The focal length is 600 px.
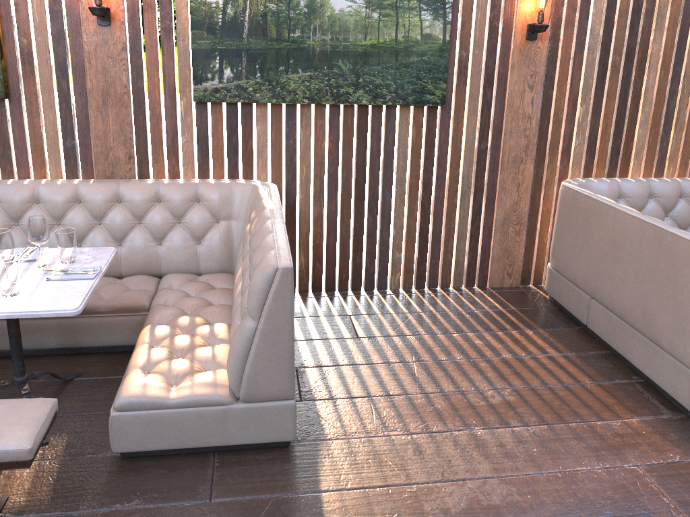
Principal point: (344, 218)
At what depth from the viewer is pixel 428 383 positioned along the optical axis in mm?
3162

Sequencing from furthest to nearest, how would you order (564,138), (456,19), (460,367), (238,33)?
1. (564,138)
2. (456,19)
3. (238,33)
4. (460,367)

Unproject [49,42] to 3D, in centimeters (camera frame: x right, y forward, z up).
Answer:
(-179, 361, 107)

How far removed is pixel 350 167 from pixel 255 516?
2397 millimetres

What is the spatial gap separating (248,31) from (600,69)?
2.44 meters

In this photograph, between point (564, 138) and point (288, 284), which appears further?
point (564, 138)

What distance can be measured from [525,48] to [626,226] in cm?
142

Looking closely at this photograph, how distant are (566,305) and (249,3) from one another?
9.29 ft

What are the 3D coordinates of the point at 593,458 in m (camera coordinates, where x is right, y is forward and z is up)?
(1.09, 2.61, -1.05)

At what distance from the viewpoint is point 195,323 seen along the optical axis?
308 centimetres

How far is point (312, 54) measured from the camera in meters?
3.78

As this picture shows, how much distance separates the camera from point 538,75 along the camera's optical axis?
410 centimetres

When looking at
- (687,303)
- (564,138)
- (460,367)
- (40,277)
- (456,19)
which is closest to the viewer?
(40,277)

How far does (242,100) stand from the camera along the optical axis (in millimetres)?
3792

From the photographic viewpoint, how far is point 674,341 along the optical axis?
2980 millimetres

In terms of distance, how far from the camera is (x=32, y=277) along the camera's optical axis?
266 centimetres

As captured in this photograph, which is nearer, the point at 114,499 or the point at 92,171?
the point at 114,499

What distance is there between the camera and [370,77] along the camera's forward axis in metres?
3.87

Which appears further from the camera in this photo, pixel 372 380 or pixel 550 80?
pixel 550 80

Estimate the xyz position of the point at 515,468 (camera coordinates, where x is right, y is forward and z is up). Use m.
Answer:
(0.72, 2.53, -1.06)

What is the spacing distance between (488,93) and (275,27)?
1.51 m

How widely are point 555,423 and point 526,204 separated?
188cm

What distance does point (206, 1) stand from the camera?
3.60 m
